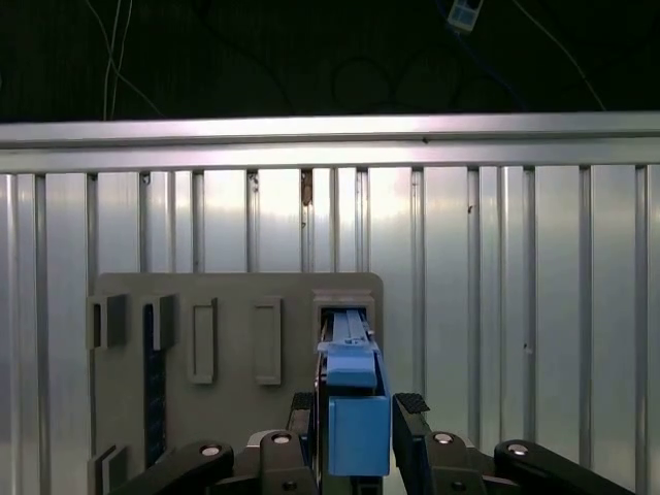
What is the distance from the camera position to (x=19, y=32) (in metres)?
1.163

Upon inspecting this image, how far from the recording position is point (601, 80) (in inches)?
43.53

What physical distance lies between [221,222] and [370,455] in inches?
8.16

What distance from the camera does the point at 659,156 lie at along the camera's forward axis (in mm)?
287

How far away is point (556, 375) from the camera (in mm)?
292

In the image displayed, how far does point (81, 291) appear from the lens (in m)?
0.300

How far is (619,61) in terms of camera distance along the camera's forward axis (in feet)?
3.630

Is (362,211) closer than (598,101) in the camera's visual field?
Yes

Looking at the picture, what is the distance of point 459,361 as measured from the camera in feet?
0.964

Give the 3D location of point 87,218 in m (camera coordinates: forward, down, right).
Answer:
(0.299, -0.026, -0.178)

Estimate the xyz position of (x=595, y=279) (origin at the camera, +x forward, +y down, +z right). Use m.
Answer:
(0.292, 0.019, 0.193)

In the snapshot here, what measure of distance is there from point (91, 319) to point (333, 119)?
0.706ft

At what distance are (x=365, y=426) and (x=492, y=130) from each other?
23.7 cm

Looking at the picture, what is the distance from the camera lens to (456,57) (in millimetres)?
1107

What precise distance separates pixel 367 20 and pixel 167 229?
3.442 ft

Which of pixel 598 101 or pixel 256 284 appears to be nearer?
pixel 256 284

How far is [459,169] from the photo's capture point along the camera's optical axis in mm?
293

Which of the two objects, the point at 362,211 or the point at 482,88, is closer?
the point at 362,211

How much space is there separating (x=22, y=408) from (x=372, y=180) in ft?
1.019

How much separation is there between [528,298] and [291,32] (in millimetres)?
1075

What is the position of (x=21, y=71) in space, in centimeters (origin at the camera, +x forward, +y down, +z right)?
(115.9, -52.2, -88.0)
